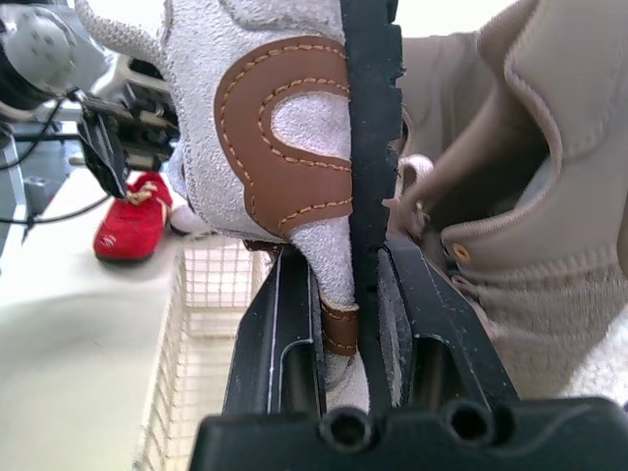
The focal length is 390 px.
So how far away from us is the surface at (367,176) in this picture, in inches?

I'd estimate 3.0 in.

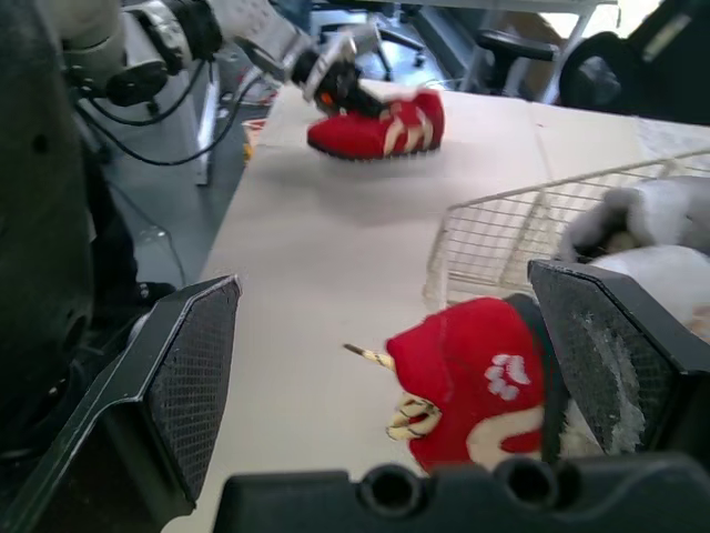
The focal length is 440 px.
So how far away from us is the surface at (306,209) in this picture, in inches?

I'd estimate 18.9 in.

